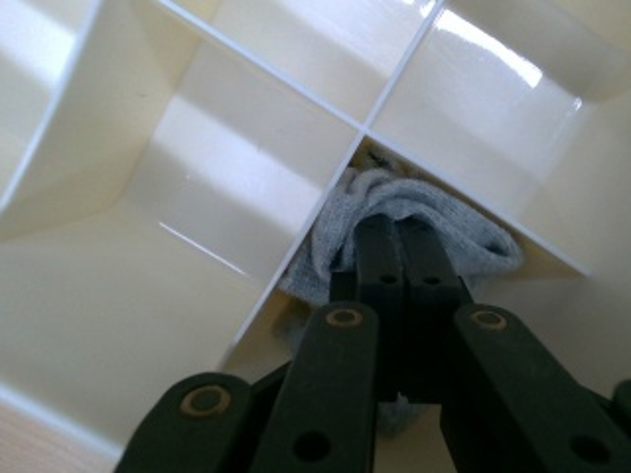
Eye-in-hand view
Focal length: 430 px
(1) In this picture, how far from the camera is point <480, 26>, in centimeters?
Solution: Roughly 12.2 centimeters.
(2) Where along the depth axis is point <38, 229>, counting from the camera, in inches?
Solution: Roughly 4.5 inches.
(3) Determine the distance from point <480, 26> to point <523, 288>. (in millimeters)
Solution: Roughly 80 millimeters.
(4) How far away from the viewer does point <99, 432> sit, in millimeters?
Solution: Roughly 74 millimeters.
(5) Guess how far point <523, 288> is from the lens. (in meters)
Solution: Roughly 0.091 meters.
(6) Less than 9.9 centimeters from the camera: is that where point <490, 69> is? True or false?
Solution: False.
